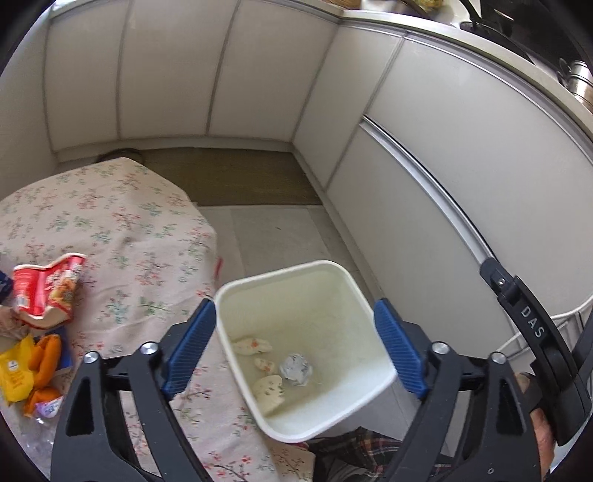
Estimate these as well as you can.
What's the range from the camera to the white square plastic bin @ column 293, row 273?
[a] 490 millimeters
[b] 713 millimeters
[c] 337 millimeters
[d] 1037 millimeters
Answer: [c]
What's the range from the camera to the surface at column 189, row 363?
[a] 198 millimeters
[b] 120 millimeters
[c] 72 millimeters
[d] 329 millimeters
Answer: [c]
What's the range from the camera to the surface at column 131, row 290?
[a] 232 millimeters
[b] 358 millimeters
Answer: [a]
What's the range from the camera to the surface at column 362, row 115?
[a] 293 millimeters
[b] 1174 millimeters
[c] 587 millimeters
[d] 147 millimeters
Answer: [c]
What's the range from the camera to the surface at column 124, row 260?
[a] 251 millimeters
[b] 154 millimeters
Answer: [a]
